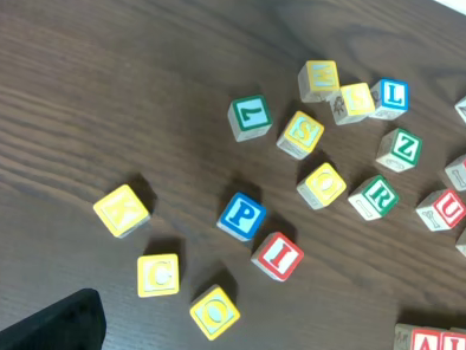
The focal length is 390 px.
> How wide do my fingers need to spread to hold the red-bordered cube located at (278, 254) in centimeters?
~3.4 cm.
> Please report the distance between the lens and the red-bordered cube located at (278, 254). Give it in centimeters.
~32.0 cm.
